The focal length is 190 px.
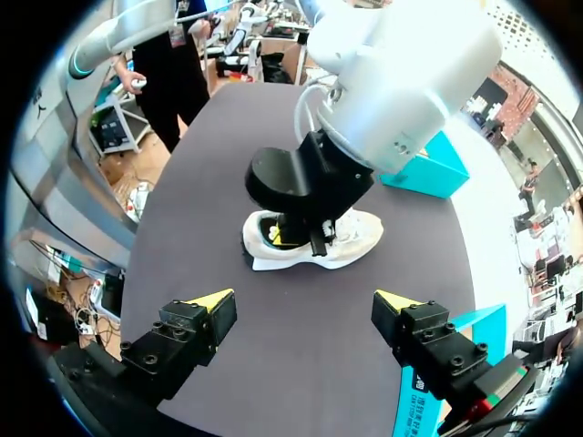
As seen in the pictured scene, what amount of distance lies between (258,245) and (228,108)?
0.60m

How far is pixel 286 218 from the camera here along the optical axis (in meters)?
0.26

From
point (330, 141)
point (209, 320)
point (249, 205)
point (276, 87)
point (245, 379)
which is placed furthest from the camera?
point (276, 87)

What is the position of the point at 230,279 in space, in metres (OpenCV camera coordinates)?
(-0.146, 0.108, 0.344)

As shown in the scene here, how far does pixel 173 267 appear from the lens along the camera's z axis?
0.33 m

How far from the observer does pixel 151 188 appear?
1205 millimetres

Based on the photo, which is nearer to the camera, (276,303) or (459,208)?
(276,303)

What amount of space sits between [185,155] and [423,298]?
760 mm

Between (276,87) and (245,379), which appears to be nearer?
(245,379)

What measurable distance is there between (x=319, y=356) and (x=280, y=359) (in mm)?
75

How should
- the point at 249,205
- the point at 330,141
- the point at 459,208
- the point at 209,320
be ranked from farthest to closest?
the point at 459,208 > the point at 249,205 > the point at 330,141 > the point at 209,320

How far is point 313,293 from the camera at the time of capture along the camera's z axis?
35.9cm

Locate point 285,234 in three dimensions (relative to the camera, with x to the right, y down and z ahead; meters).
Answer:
(-0.027, 0.015, 0.267)

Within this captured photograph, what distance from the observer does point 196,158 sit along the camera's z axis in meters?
0.46

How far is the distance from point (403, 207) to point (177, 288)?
1.974 feet

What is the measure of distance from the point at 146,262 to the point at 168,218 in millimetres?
121

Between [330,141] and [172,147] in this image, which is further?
[172,147]

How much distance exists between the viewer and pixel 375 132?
117 millimetres

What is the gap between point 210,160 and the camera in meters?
0.47

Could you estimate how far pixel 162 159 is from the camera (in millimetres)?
1343

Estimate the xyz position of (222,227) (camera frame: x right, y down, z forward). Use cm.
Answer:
(-17.8, 0.7, 38.9)

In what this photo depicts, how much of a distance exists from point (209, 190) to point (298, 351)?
0.41 m

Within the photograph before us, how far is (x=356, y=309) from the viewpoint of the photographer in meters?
0.36
